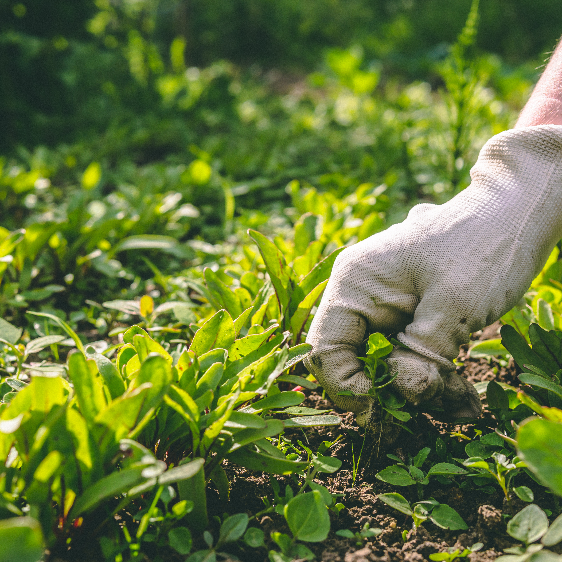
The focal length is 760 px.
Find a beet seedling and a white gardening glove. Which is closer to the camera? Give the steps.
Beet seedling: at (424, 512), depth ≈ 32.4 cm
White gardening glove: at (454, 269), depth ≈ 36.0 cm
Comparison: 32.4 < 36.0
Closer: beet seedling
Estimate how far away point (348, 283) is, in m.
0.362
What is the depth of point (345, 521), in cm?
32.6
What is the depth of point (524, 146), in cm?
37.8
